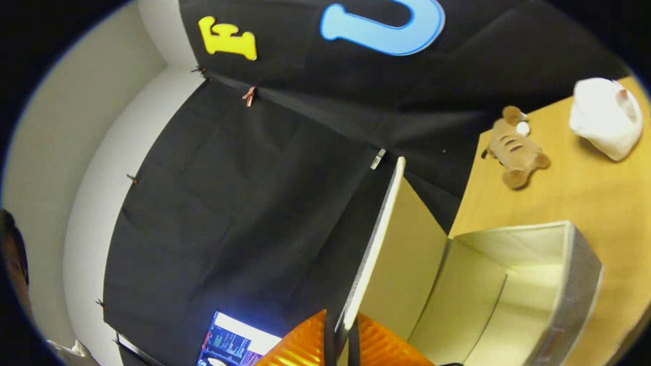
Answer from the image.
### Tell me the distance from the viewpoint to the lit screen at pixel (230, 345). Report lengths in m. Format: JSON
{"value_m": 0.72}

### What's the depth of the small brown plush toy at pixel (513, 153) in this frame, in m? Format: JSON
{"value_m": 0.39}

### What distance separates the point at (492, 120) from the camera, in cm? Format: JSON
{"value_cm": 61}

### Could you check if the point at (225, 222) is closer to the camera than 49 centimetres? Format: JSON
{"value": false}

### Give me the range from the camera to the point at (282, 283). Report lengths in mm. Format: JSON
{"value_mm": 899}

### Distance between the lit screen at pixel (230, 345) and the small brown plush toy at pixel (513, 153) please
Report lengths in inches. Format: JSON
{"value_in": 50}

